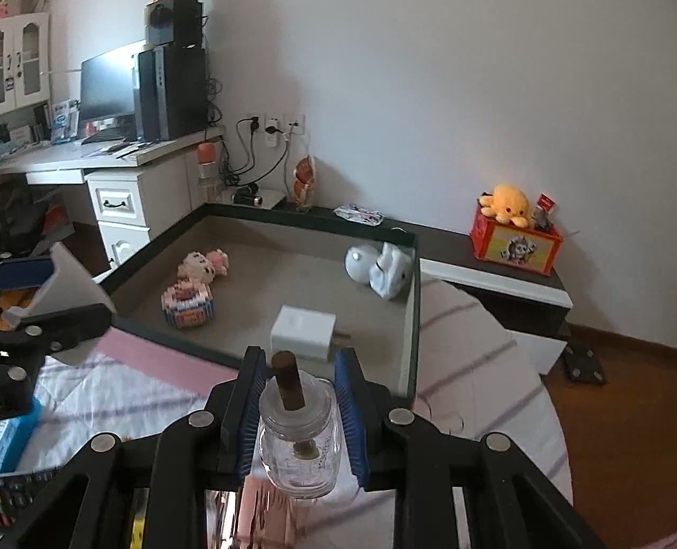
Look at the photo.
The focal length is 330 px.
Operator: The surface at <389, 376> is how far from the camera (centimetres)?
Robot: About 26 centimetres
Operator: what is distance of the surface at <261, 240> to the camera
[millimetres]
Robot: About 411 millimetres
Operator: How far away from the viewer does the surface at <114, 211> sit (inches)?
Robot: About 37 inches
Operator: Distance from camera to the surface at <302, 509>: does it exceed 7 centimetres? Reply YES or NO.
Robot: YES
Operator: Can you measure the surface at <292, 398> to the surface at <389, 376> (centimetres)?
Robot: About 18 centimetres
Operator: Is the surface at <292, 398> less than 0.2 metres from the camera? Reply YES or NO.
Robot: YES
